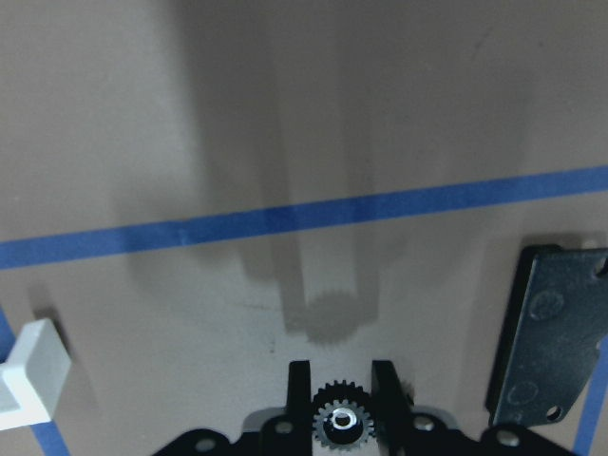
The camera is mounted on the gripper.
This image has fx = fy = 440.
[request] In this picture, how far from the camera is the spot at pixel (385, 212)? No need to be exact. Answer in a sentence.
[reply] The distance from the camera to the spot at pixel (385, 212) is 15cm.
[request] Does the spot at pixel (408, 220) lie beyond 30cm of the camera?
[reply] Nope
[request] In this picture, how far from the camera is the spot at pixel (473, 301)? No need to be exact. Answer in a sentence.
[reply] The depth at the spot at pixel (473, 301) is 18cm.
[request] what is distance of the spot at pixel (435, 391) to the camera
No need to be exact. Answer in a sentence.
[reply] From the viewpoint of this photo, the spot at pixel (435, 391) is 19cm away.
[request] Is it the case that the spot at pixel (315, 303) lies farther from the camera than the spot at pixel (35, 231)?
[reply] Yep
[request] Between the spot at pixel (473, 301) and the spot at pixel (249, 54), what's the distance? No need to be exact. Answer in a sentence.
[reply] Measured point to point, the spot at pixel (473, 301) and the spot at pixel (249, 54) are 12cm apart.
